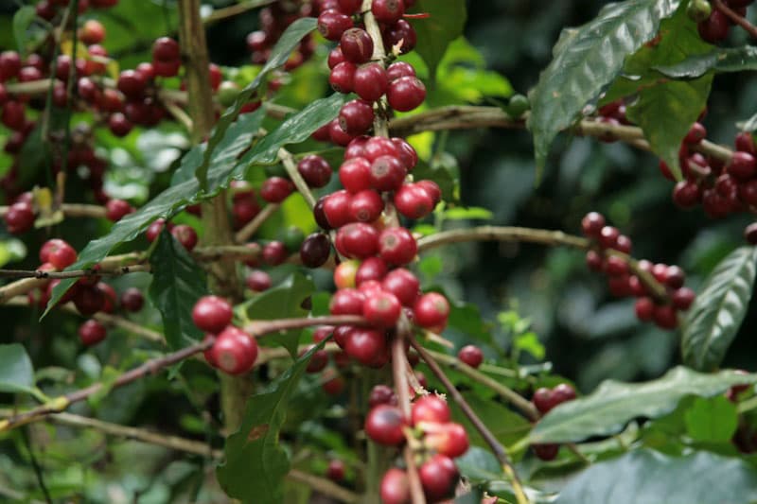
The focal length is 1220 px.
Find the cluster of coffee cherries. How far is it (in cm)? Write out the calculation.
Pixel: (81, 291)
Endpoints: (40, 259), (136, 311)
Size in pixels = √((136 - 40)² + (311 - 259)²) = 109 px
Actual size ≈ 4.5 cm
Distance from the camera = focal length × actual size / size in pixels = 1220 × 4.5 / 109 = 50.4 cm
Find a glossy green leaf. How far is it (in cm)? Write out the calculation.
Pixel: (669, 95)
Endpoints: (671, 169), (682, 8)
Size in pixels = √((682 - 671)² + (169 - 8)²) = 161 px
Actual size ≈ 6.6 cm
Distance from the camera = focal length × actual size / size in pixels = 1220 × 6.6 / 161 = 50.0 cm
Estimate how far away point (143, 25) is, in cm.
78.6
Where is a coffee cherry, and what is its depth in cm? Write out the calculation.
Pixel: (234, 351)
Endpoints: (225, 328), (243, 373)
Size in pixels = √((243 - 225)² + (373 - 328)²) = 48 px
Actual size ≈ 1.4 cm
Distance from the camera = focal length × actual size / size in pixels = 1220 × 1.4 / 48 = 35.6 cm
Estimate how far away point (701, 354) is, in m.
0.538
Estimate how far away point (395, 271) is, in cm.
36.8
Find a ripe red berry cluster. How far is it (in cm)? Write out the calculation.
Pixel: (632, 280)
Endpoints: (581, 224), (677, 317)
Size in pixels = √((677 - 581)² + (317 - 224)²) = 134 px
Actual size ≈ 7.0 cm
Distance from the camera = focal length × actual size / size in pixels = 1220 × 7.0 / 134 = 63.7 cm
